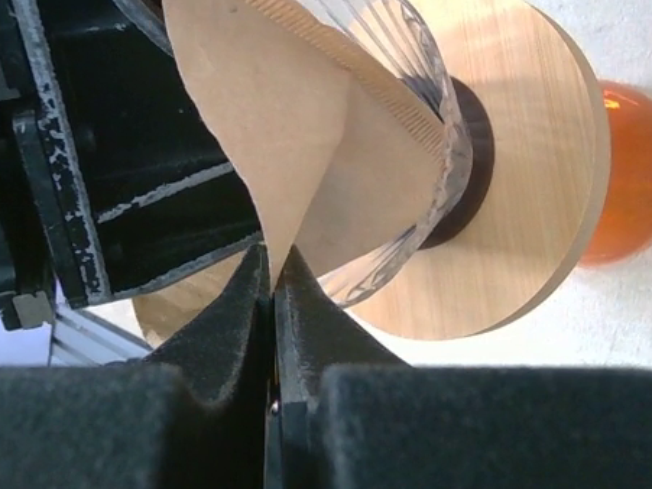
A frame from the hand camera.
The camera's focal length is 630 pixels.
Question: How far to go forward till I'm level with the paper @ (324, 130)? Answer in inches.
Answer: 0.4 in

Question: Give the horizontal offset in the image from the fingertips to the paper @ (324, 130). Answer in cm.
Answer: Right by 1.1 cm

